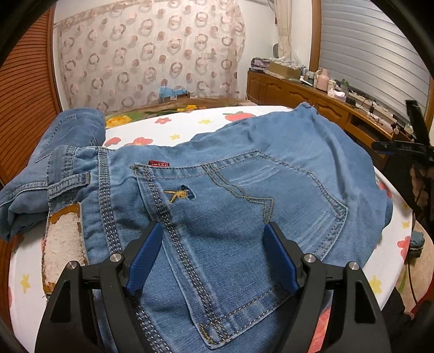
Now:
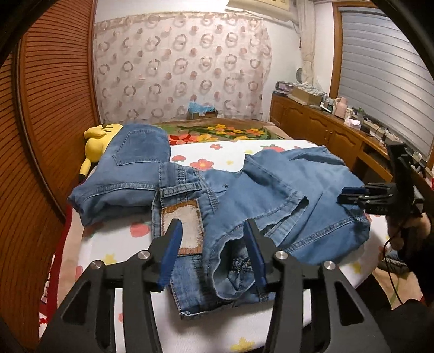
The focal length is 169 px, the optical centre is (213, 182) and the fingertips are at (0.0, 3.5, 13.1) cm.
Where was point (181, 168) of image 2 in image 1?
[71, 152]
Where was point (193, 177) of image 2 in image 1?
[83, 165]
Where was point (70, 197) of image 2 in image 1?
out of view
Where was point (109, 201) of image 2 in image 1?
[13, 210]
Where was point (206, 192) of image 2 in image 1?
[96, 189]
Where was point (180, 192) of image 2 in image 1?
[63, 190]
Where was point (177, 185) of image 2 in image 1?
[61, 180]
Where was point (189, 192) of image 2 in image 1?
[73, 190]
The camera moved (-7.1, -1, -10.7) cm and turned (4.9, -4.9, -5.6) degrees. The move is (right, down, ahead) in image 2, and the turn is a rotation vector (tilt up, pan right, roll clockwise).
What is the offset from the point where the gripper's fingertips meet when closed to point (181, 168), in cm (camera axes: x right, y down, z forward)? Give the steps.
Match in image 1: (71, 152)
Lens distortion: too large to triangulate
Depth by eye ≈ 23.1 cm
Right of the camera ≈ -4.3 cm
Down from the camera ≈ -2.1 cm
From the fingertips = (right, down, depth) - fingertips = (-4.3, -2.1, 23.1) - (0.0, 3.5, 13.1) = (-4.3, -5.6, 10.0) cm
Between the fingers? no
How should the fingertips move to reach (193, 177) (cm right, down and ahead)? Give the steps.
Match in image 1: (83, 165)
Lens distortion: too large to triangulate
Depth by eye ≈ 22.6 cm
Right of the camera = (x - centre x) · depth / focal length = (193 - 213) · 22.6 / 169 = -2.7 cm
Down from the camera = (y - centre y) · depth / focal length = (177 - 182) · 22.6 / 169 = -0.7 cm
From the fingertips = (right, down, depth) - fingertips = (-2.7, -0.7, 22.6) - (0.0, 3.5, 13.1) = (-2.7, -4.2, 9.5) cm
Between the fingers? no
